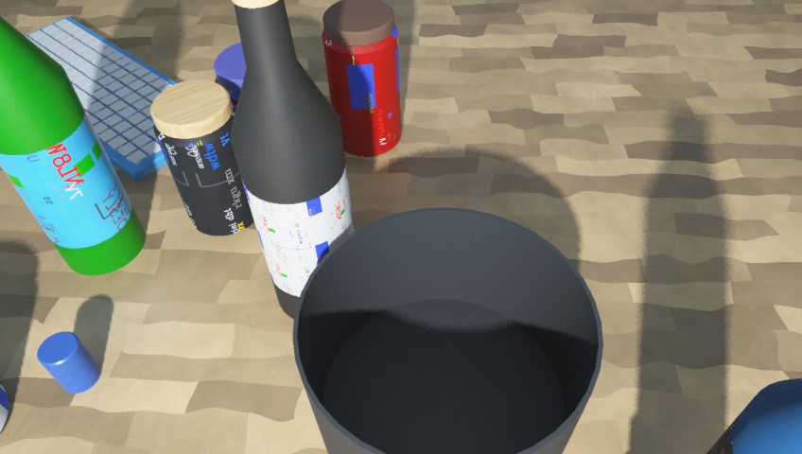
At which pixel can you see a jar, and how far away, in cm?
[363,74], 60.2 cm

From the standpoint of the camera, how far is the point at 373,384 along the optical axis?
1.644 ft

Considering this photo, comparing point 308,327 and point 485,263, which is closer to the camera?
point 308,327

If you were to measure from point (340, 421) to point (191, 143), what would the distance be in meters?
0.258

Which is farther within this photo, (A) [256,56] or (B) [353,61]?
(B) [353,61]

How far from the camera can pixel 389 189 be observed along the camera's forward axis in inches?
25.75

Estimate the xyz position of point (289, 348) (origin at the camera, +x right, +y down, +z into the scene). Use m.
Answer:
(-0.094, 0.103, 0.530)

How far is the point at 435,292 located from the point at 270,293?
0.494 feet

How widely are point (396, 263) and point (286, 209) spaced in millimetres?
113

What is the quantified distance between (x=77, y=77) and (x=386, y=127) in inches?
16.22

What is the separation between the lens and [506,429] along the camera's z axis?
0.473m

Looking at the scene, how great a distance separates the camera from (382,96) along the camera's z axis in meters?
0.628

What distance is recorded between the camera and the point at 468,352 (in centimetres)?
51.8

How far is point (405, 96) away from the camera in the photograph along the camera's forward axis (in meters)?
0.761

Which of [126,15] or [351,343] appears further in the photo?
[126,15]

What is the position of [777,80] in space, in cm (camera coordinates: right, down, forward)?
(45.7, -17.7, 76.1)

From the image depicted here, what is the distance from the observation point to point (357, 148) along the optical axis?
2.212ft

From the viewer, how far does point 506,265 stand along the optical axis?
1.628 feet
